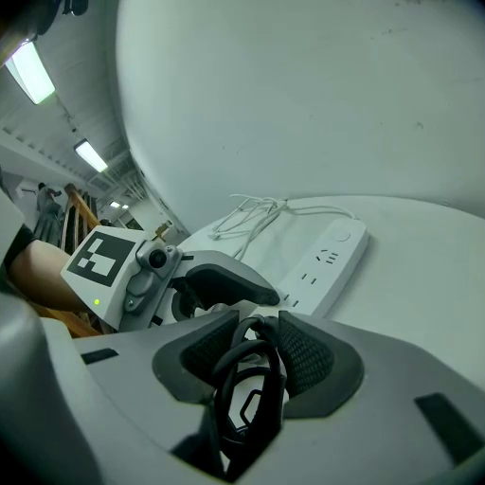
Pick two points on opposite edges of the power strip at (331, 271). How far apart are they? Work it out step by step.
Actual size ≈ 5.5 cm
Edge pixels: (306, 253), (346, 281)
Size in pixels = √((346 − 306)² + (281 − 253)²) = 49 px
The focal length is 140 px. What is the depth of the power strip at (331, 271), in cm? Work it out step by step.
Distance from the camera = focal length × actual size ÷ size in pixels = 140 × 5.5 ÷ 49 = 15.7 cm
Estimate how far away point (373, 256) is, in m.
0.156
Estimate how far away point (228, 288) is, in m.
0.148
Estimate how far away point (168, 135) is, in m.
0.639
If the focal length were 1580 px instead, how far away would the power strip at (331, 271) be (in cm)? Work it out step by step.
Distance from the camera = focal length × actual size ÷ size in pixels = 1580 × 5.5 ÷ 49 = 177.3 cm
